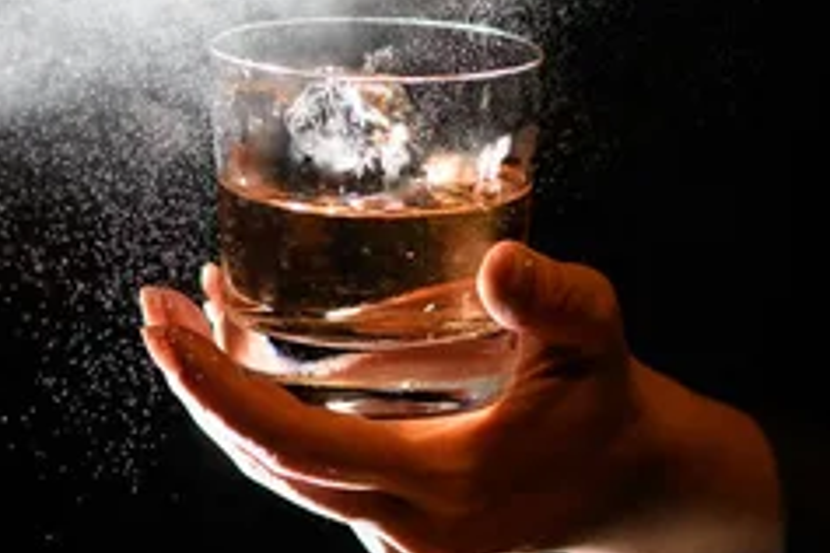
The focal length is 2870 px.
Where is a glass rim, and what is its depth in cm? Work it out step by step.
Pixel: (376, 22)
Endpoints: (208, 43), (544, 50)
Size in pixels = sqrt((544 - 208)^2 + (50 - 43)^2) = 336 px
Actual size ≈ 8.3 cm
Distance from the camera = focal length * actual size / size in pixels = 2870 * 8.3 / 336 = 70.9 cm
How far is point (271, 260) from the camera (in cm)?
69.7
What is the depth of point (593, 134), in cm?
78.1
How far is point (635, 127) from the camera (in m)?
0.783
